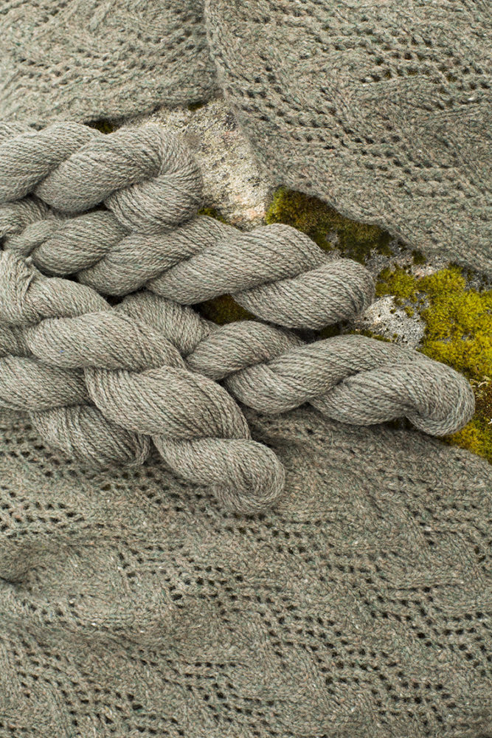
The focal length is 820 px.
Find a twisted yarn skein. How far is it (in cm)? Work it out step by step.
Position in the image: (313, 371)
Edges: (116, 309), (473, 409)
Span in pixels = √((473 - 116)² + (409 - 309)²) = 371 px
True span ≈ 22.0 cm
Distance from the camera = focal length · true span / span in pixels = 820 · 22.0 / 371 = 48.6 cm
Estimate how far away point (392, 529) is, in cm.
51.2
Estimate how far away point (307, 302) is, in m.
0.48
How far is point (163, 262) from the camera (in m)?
0.49
